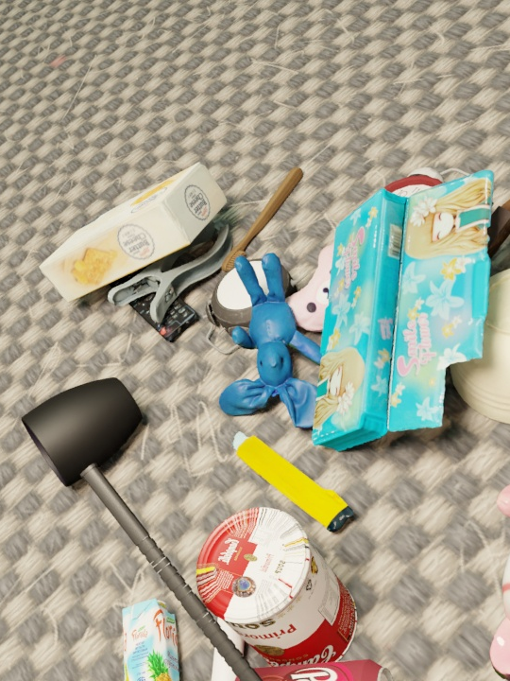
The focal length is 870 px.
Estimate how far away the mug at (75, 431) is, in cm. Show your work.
Edges: (41, 452), (131, 394)
Actual size parallel to the image plane ≈ 11.0 cm
Apparent size = √((131 - 41)² + (452 - 394)²) = 107 px
Depth = focal length · actual size / apparent size = 870 · 11.0 / 107 = 89.4 cm
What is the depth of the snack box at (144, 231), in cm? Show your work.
Edges: (49, 279), (221, 188)
Actual size parallel to the image plane ≈ 22.4 cm
Apparent size = √((221 - 49)² + (279 - 188)²) = 195 px
Depth = focal length · actual size / apparent size = 870 · 22.4 / 195 = 99.9 cm
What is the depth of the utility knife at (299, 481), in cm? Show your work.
Edges: (234, 435), (348, 523)
Actual size parallel to the image plane ≈ 13.0 cm
Apparent size = √((348 - 234)² + (523 - 435)²) = 144 px
Depth = focal length · actual size / apparent size = 870 · 13.0 / 144 = 78.5 cm
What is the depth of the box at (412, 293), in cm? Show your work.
Edges: (389, 191), (359, 445)
Actual size parallel to the image plane ≈ 22.0 cm
Apparent size = √((389 - 359)² + (445 - 191)²) = 256 px
Depth = focal length · actual size / apparent size = 870 · 22.0 / 256 = 74.8 cm
